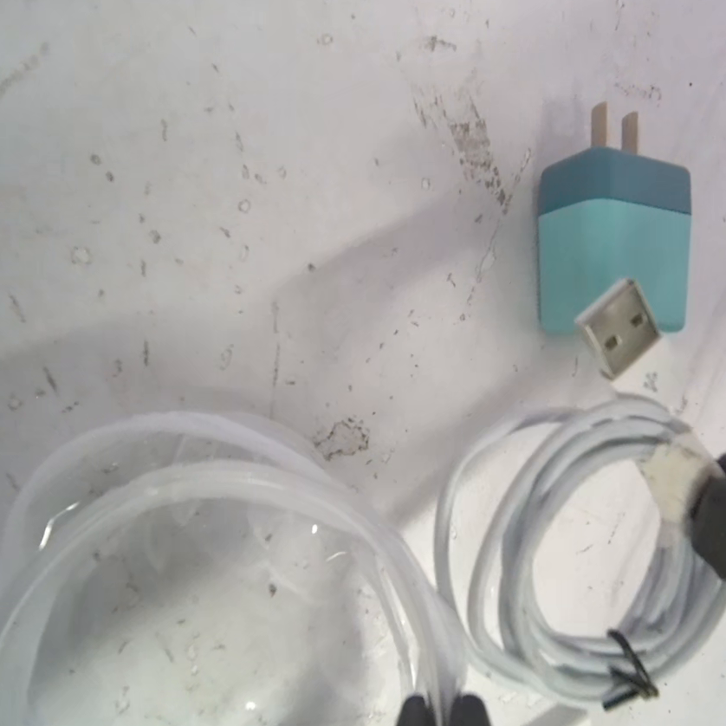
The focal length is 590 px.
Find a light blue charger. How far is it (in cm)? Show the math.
Location: (615, 198)
Edge pixels: (538, 218), (690, 218)
Size in pixels = 690 - 538 = 152 px
Physical size ~ 4.4 cm
Distance = focal length * physical size / size in pixels = 590 * 4.4 / 152 = 17.1 cm
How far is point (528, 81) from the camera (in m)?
0.17
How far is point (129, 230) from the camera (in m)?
0.12
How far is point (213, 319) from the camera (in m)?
0.13
